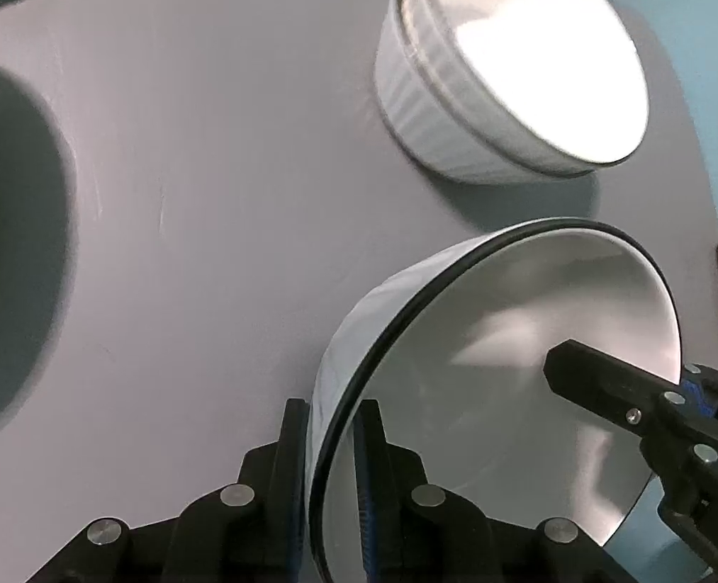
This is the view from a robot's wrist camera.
distance from the round grey table near [204, 190] to the surface at [251, 157] is roughly 2.3 cm
The distance between the lens and the surface at [461, 110] is 11.8 cm.
Relative to the camera, the surface at [251, 157] sits at a depth of 15.8 cm.
